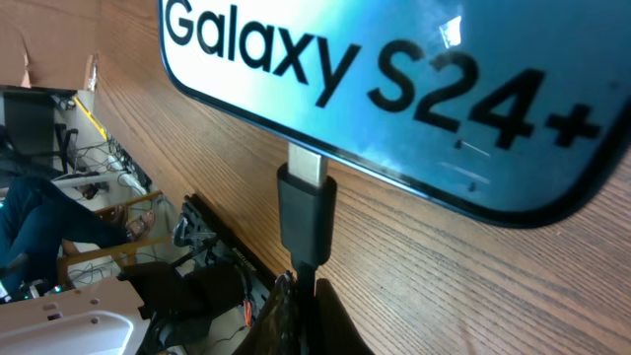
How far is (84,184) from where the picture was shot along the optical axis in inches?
86.94

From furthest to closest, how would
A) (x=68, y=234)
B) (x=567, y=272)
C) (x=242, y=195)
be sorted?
1. (x=68, y=234)
2. (x=242, y=195)
3. (x=567, y=272)

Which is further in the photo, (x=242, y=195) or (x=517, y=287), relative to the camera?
(x=242, y=195)

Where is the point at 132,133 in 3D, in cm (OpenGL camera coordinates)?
(-33.6, 8.0, -59.4)

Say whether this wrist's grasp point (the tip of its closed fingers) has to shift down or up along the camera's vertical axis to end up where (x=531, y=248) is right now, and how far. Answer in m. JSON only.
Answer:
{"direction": "down", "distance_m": 0.020}

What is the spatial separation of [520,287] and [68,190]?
2.705 meters

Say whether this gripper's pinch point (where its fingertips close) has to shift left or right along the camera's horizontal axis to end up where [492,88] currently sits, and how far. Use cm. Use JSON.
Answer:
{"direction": "right", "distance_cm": 2.1}

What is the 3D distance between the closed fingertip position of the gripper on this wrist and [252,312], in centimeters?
35.0

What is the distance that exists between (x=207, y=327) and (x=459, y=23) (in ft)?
1.260

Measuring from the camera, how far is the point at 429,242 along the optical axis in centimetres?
28.7

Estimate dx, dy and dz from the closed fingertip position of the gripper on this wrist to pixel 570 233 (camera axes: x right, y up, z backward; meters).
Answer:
(0.183, -0.006, -0.130)

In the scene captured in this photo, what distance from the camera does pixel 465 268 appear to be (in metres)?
0.271

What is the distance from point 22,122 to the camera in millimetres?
2645

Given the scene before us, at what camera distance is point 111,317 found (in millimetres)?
260

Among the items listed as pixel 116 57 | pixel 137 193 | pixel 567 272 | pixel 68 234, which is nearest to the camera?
pixel 567 272

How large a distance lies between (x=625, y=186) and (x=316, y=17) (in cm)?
25.9

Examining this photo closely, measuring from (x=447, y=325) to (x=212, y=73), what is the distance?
12.15 inches

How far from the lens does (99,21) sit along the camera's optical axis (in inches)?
24.29

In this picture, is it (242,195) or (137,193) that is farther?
(137,193)

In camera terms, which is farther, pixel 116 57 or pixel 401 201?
pixel 116 57

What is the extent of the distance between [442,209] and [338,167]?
0.359 feet

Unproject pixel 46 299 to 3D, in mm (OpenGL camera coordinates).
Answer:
(-206, -96, -246)

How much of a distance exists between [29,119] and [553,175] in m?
3.646

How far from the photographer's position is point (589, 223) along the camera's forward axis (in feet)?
0.716

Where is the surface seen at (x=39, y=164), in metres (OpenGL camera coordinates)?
(-2.279, 0.100, -2.647)

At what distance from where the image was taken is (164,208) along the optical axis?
189.2 centimetres

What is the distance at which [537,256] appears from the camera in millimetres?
239
